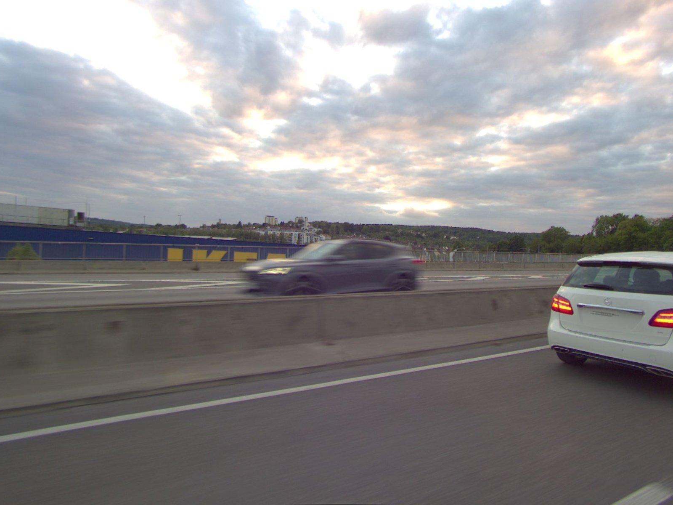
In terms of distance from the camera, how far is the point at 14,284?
14.7 m

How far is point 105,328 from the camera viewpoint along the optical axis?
467cm

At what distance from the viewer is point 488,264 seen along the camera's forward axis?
102 feet

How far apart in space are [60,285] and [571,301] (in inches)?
624

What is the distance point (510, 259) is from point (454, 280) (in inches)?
1209

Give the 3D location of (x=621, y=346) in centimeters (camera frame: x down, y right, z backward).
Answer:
(86, 271, -388)

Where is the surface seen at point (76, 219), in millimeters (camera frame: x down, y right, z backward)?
(-4449, -36699, -59218)

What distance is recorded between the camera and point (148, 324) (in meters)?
4.91

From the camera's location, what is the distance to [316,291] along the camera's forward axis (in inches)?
385

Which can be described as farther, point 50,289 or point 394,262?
point 50,289

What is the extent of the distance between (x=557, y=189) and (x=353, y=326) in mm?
3362

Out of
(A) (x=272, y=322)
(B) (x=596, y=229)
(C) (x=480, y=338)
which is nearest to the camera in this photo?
(B) (x=596, y=229)

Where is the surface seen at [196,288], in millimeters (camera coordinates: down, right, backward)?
(1152, -4717, -14027)

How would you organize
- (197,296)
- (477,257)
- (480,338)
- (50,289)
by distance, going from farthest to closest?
(477,257)
(50,289)
(197,296)
(480,338)

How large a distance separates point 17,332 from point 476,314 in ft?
22.2

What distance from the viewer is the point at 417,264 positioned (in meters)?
10.2

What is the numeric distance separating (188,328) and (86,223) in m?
64.6

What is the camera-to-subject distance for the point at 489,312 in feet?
25.8

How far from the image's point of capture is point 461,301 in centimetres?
755

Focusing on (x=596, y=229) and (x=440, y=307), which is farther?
(x=440, y=307)

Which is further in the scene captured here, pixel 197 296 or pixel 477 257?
pixel 477 257

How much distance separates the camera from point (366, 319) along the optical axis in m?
6.40

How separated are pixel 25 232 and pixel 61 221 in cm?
1275
